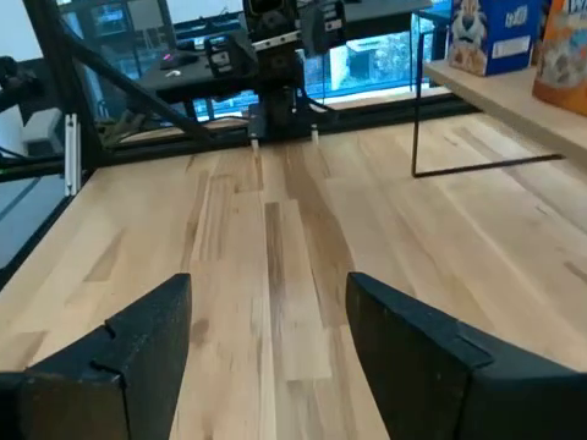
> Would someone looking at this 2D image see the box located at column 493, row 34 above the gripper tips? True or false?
True.
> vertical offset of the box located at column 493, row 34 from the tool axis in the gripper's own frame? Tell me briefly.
About 8.9 cm up.
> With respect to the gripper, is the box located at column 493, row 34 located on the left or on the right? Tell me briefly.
Right, that's it.
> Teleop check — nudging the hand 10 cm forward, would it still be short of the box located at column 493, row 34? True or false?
True.
